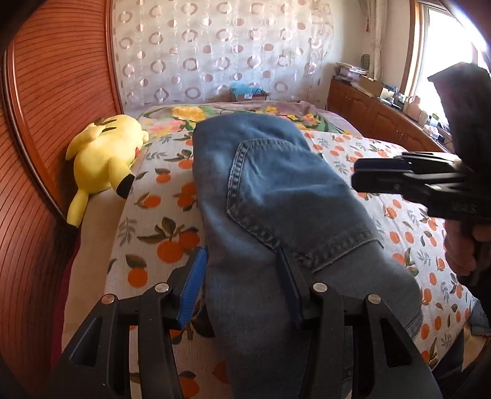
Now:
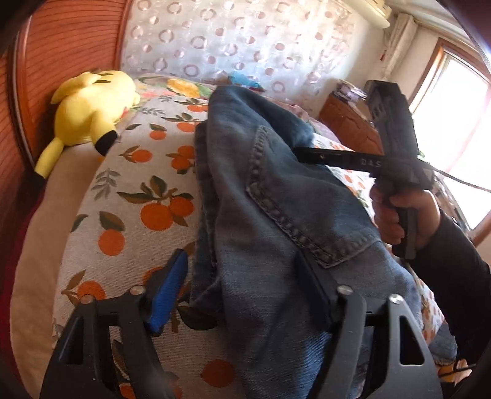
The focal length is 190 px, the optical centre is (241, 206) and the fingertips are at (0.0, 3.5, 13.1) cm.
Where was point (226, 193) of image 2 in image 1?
[208, 220]
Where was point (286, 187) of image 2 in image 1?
[263, 202]
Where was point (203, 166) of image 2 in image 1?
[198, 199]
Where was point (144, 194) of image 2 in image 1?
[158, 235]
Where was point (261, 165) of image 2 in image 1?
[238, 188]
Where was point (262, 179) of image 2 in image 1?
[240, 200]
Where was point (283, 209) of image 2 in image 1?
[262, 223]
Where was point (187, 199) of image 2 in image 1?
[193, 232]
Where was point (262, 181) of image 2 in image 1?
[240, 201]
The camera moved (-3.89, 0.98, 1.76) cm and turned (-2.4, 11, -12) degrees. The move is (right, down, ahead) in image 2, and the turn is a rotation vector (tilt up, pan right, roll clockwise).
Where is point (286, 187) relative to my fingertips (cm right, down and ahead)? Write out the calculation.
Match in image 1: (263, 202)
Lens distortion: small
With the camera's turn undone = (263, 202) rotated by (2.4, -11, 12) degrees = (228, 195)
Shift in x = 228 - 286 = -58 px
Pixels from centre = 228 - 241 = -13 px
Depth = (focal length * move right - pixels from centre * move ahead) / shift = (190 * (-3.89) - (-13) * 1.76) / (-58) = (-739.1 - (-22.88)) / (-58) = -716.22 / (-58) = 12.3 cm
Right of the camera = (x - centre x) * depth / focal length = (286 - 241) * 12.3 / 190 = 2.9 cm
Down from the camera = (y - centre y) * depth / focal length = (187 - 206) * 12.3 / 190 = -1.2 cm
From the fingertips = (right, down, depth) - fingertips = (2.9, -1.2, 12.3) - (0.0, 3.5, 13.1) = (2.9, -4.7, -0.8) cm
Is that point where the fingertips would close? no
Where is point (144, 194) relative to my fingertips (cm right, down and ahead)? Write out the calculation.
Match in image 1: (158, 235)
Lens distortion: small
With the camera's turn undone = (158, 235) rotated by (2.4, -11, 12) degrees = (107, 206)
Shift in x = 107 - 144 = -37 px
Pixels from centre = 107 - 241 = -134 px
Depth = (focal length * move right - pixels from centre * move ahead) / shift = (190 * (-3.89) - (-134) * 1.76) / (-37) = (-739.1 - (-235.84)) / (-37) = -503.26 / (-37) = 13.6 cm
Right of the camera ~ -7.6 cm
Down from the camera ~ -0.9 cm
From the fingertips = (right, down, depth) - fingertips = (-7.6, -0.9, 13.6) - (0.0, 3.5, 13.1) = (-7.6, -4.4, 0.5) cm
Is that point where the fingertips would close? no
